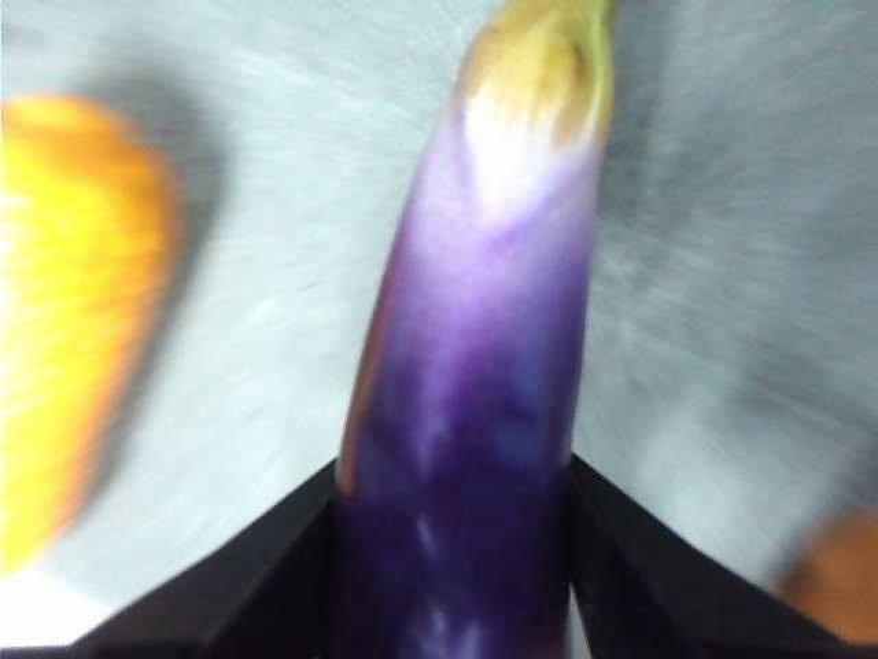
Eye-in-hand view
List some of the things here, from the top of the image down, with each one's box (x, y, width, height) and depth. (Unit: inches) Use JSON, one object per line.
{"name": "yellow orange vegetable", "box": [0, 96, 180, 477], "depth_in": 4.7}
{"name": "yellow orange vegetable", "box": [781, 511, 97, 133], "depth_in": 5.4}

